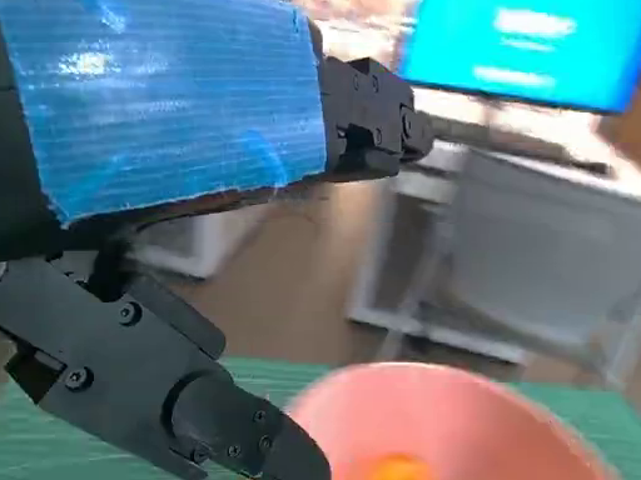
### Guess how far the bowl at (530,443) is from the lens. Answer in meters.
about 0.32 metres

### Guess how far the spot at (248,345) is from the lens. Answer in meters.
about 1.52 metres

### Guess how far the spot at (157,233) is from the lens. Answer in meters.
about 1.73 metres

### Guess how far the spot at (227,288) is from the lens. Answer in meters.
about 1.80 metres

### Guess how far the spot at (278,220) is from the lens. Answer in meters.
about 2.47 metres

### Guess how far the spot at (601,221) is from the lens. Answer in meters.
about 0.99 metres

